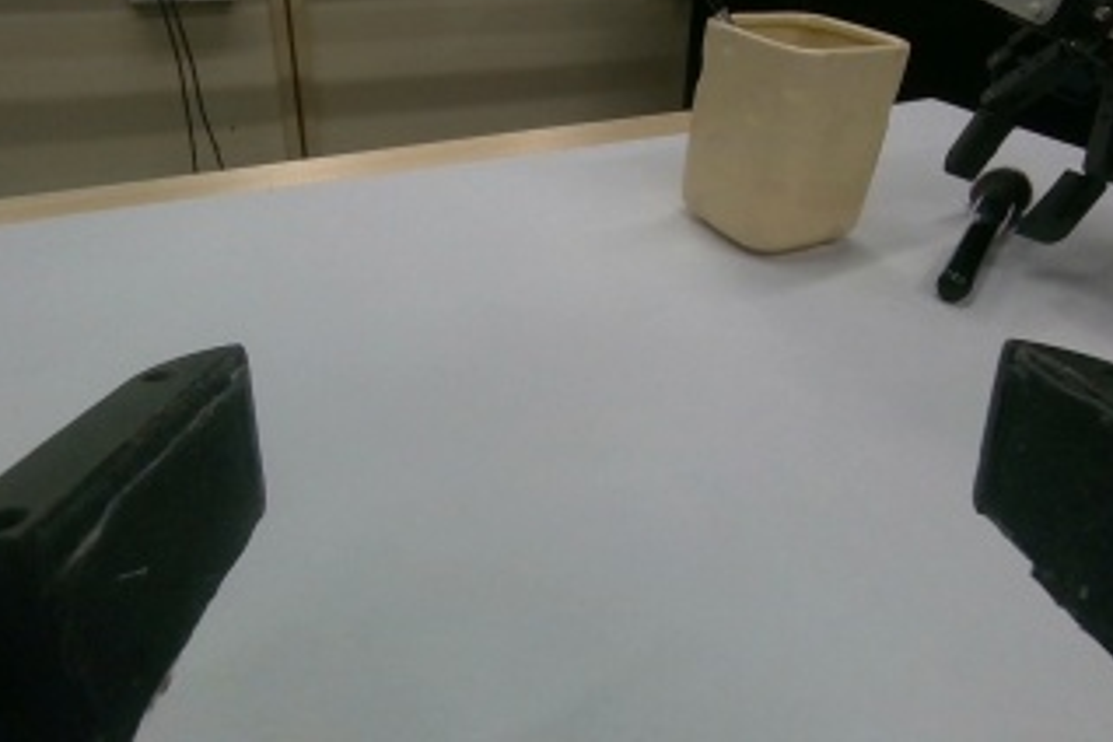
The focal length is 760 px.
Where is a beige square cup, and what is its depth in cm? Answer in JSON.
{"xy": [803, 71], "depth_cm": 34.9}
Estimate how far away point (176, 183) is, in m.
0.499
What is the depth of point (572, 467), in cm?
26.1
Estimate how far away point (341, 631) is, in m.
0.202
